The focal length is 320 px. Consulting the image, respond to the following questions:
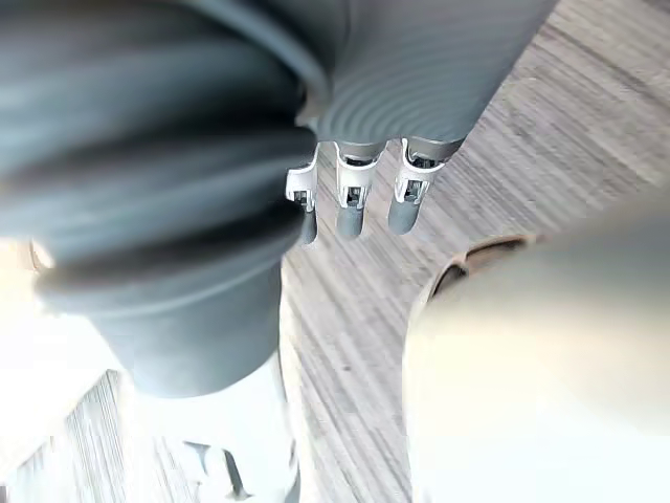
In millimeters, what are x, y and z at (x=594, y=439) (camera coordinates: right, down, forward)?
(86, 56, 100)

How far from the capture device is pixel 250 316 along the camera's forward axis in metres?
0.063

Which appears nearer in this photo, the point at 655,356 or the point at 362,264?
the point at 655,356

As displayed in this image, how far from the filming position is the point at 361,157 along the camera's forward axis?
0.113 metres

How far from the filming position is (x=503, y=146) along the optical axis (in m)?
0.612

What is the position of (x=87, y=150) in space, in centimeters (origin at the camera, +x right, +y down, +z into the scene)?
(-2.7, -1.3, 3.6)

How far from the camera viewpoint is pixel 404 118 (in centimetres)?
6.4

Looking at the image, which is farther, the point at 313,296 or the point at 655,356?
the point at 313,296

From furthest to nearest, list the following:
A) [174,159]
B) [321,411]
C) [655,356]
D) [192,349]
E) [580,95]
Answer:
[321,411]
[580,95]
[655,356]
[192,349]
[174,159]

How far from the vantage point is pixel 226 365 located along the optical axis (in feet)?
0.226

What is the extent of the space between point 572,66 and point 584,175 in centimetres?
20.6

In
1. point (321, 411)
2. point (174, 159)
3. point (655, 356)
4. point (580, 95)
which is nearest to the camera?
point (174, 159)

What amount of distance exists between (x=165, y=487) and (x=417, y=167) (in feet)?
3.937

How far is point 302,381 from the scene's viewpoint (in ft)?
2.552

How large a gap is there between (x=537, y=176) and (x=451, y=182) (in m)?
0.148

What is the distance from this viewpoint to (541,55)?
0.592 metres

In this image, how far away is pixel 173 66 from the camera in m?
0.034

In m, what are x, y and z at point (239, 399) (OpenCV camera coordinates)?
(-0.022, 0.034, 0.079)

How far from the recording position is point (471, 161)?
63.8 cm

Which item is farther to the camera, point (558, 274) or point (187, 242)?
point (558, 274)

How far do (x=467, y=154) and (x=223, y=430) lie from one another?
2.272ft

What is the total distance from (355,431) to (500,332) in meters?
0.669

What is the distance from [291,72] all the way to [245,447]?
0.095 m
